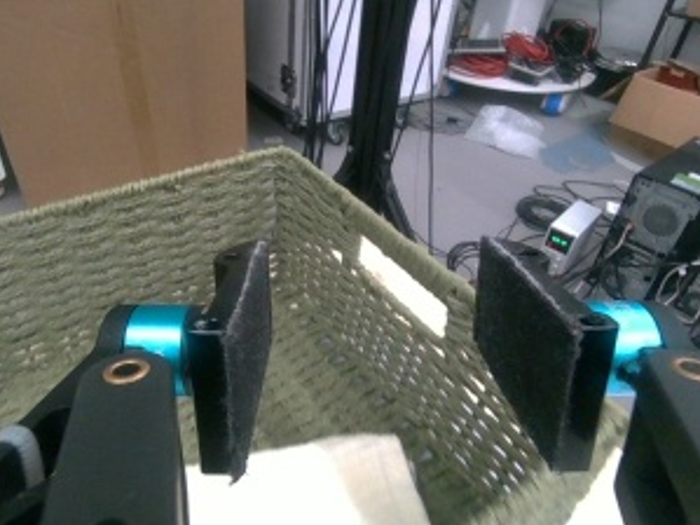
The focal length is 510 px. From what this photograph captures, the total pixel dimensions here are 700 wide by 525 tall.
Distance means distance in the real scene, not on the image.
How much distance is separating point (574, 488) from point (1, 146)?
2054mm

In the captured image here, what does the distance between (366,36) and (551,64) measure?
1718 mm

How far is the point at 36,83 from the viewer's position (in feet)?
4.340

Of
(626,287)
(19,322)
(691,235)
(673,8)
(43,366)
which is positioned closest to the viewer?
(19,322)

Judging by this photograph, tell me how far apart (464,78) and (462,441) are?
8.046 ft

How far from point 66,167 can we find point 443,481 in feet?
5.186

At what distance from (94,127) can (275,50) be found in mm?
785

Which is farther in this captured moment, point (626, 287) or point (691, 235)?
point (626, 287)

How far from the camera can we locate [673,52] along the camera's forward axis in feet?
8.899

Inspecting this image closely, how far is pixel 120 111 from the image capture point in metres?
1.499

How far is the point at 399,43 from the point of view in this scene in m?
1.100

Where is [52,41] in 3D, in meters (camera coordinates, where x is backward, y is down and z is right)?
(-1.286, -0.582, -0.782)

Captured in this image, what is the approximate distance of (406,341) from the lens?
0.302 m

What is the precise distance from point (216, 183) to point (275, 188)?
1.78 inches

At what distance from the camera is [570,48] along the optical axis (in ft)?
9.008

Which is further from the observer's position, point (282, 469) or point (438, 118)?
point (438, 118)

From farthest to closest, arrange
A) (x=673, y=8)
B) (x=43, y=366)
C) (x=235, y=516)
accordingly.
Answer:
(x=673, y=8), (x=43, y=366), (x=235, y=516)

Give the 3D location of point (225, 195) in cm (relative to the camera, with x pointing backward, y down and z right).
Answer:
(-33.7, -4.5, -8.3)

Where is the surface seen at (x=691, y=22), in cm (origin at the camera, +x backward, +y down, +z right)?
(-259.1, -118.7, 168.5)

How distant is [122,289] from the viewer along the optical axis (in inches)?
12.79

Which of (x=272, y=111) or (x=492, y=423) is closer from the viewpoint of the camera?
(x=492, y=423)

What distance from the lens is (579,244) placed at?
4.809ft

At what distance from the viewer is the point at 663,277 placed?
4.426 feet
